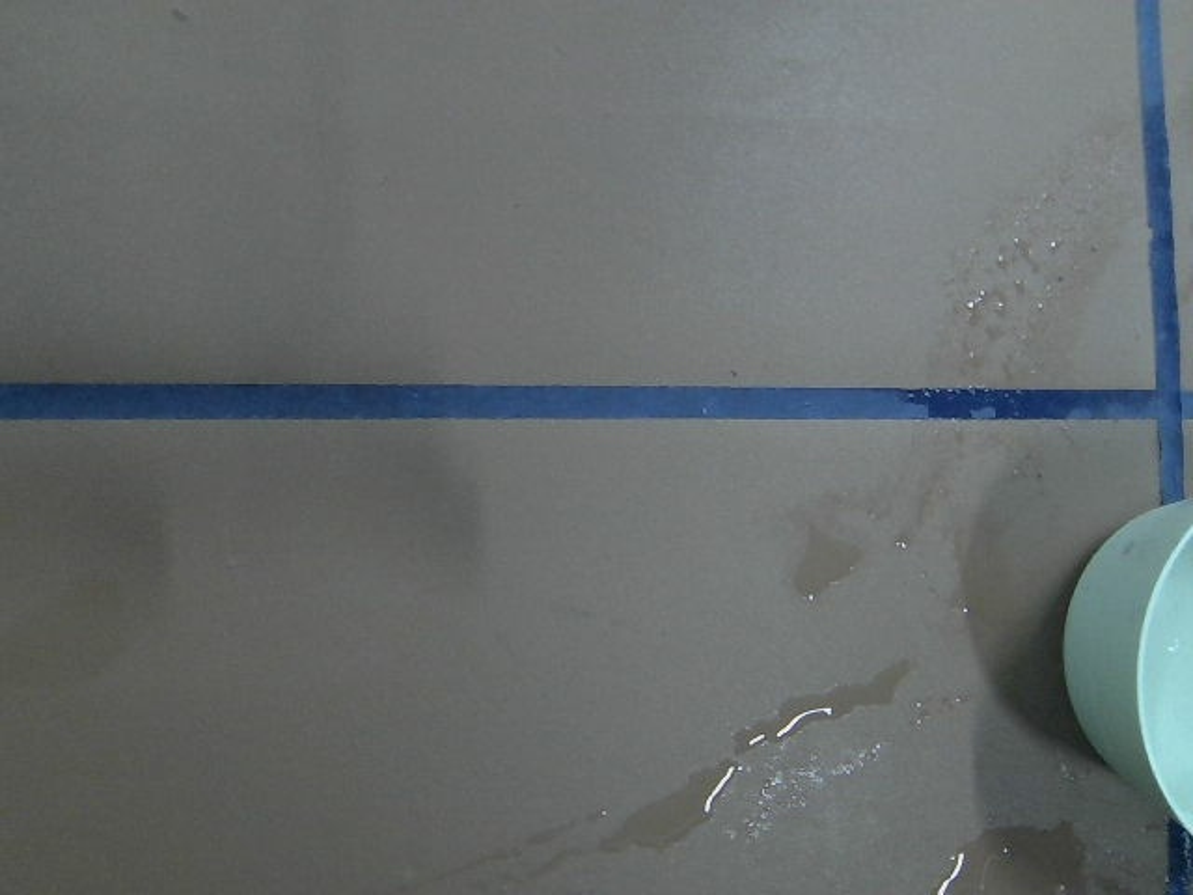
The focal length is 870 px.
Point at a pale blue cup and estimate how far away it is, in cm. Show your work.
Pixel: (1128, 625)
Opposite edges: (1128, 523), (1128, 780)
Apparent span = 780 - 523 = 257 px
Actual span ≈ 8.0 cm
Distance = focal length × actual span / apparent span = 870 × 8.0 / 257 = 27.1 cm
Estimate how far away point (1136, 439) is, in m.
0.29
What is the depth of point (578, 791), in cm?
25.5
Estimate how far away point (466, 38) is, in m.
0.26
